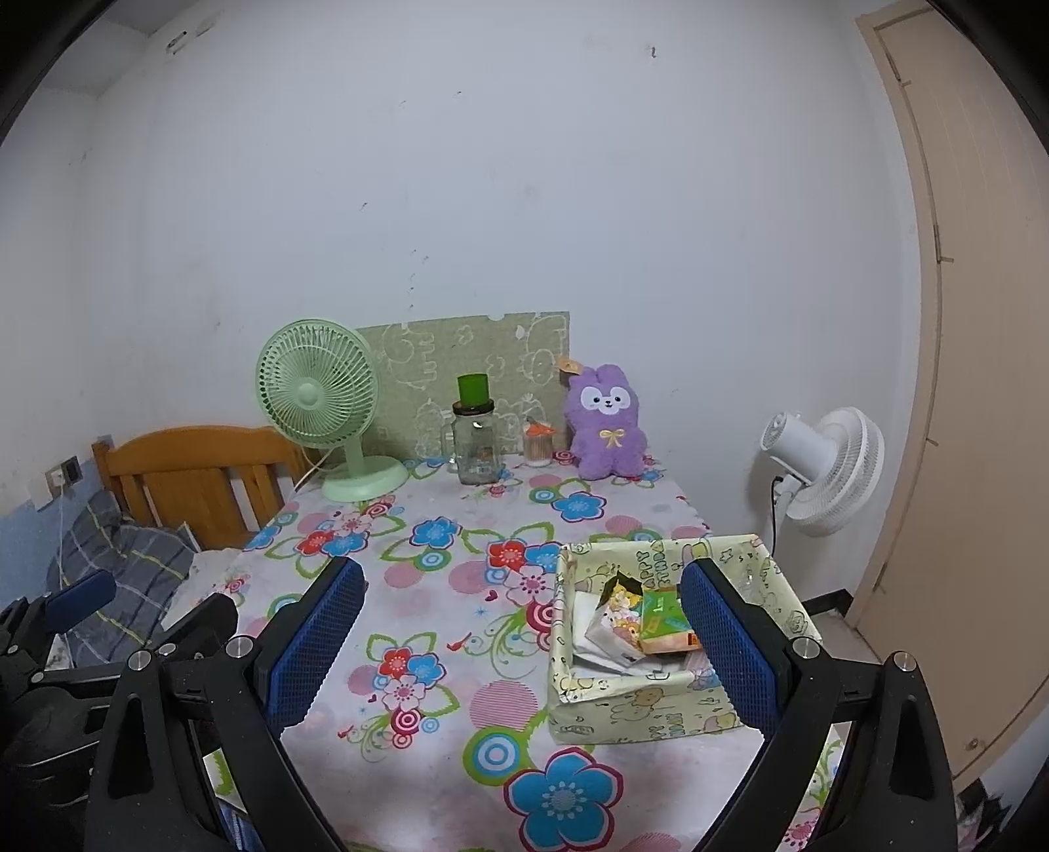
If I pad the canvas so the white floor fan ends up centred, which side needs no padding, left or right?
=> Left
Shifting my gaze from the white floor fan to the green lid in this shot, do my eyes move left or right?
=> Left
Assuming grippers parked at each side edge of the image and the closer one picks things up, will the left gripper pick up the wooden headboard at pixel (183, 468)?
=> Yes
